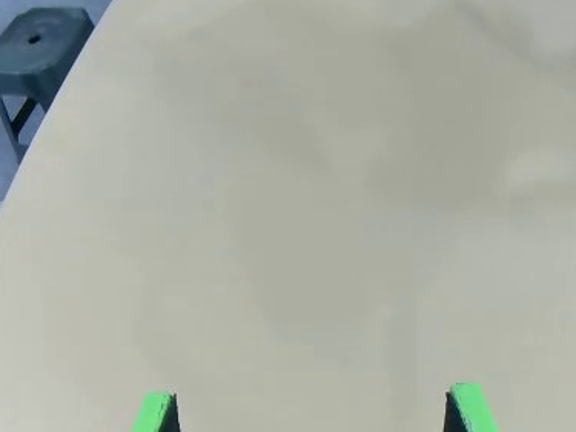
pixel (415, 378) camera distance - 38.7 cm.
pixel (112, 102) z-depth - 54.7 cm.
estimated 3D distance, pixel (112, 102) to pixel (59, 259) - 18.0 cm.
